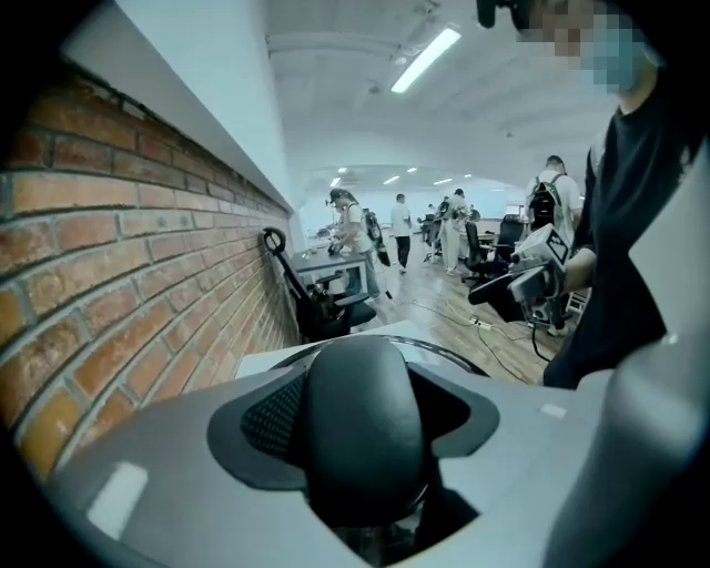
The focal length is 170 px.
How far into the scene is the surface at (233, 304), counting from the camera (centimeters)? around 51.7 centimeters
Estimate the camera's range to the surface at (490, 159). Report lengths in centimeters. around 254.8 centimeters
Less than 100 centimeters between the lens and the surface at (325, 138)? nope
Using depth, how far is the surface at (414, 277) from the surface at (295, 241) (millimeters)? around 2265 millimeters
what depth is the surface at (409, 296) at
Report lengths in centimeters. around 242.8 centimeters
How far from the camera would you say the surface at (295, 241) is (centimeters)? around 268.5 centimeters
